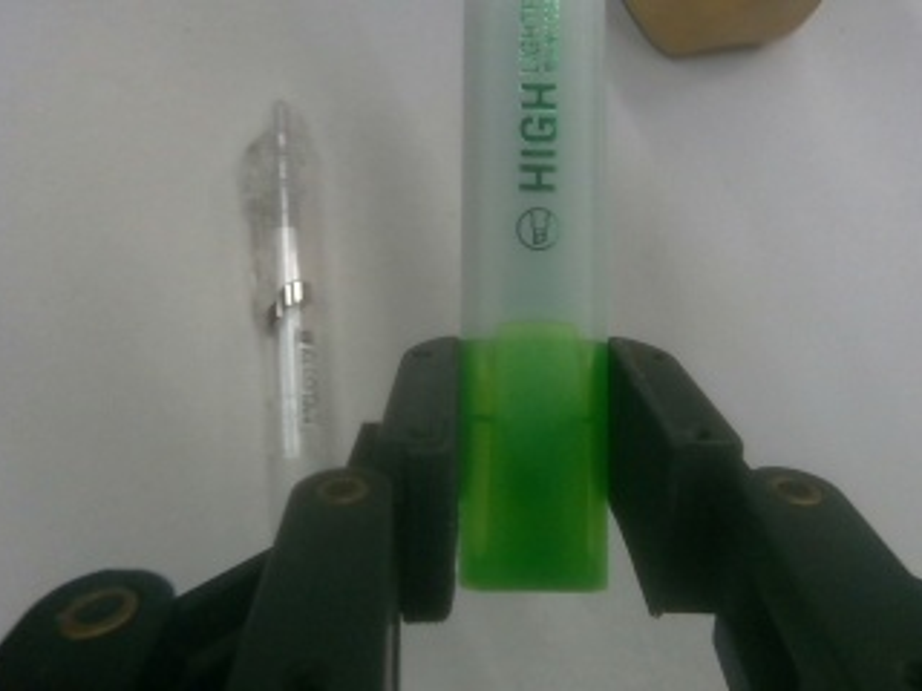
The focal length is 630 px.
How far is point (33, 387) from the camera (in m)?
0.145
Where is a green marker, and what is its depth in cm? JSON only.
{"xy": [534, 38], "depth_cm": 8.4}
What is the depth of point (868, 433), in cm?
18.3
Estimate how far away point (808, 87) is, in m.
0.214
